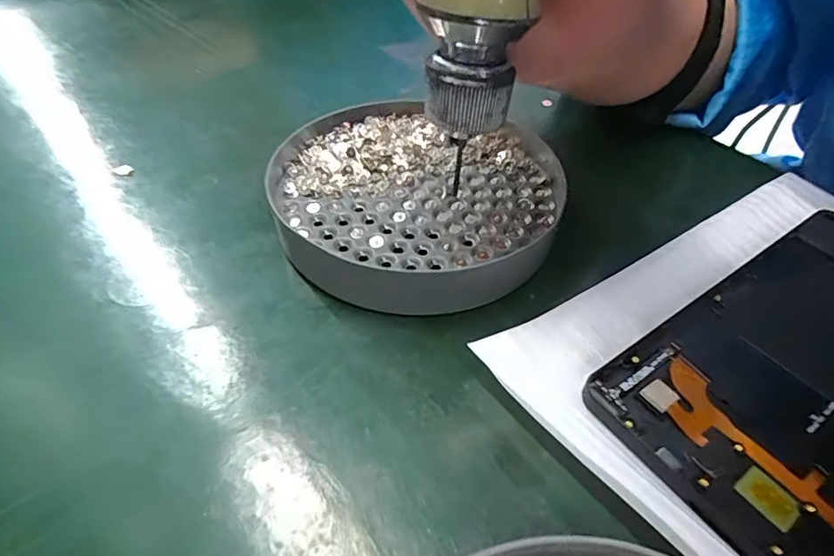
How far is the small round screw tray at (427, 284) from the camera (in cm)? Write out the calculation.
Edge pixels: (267, 202), (566, 202)
Physical size ≈ 12.2 cm
Size in the image = 566 - 267 = 299 px
Focal length ≈ 500 px
Distance from the camera = focal length × physical size / size in the image = 500 × 12.2 / 299 = 20.4 cm
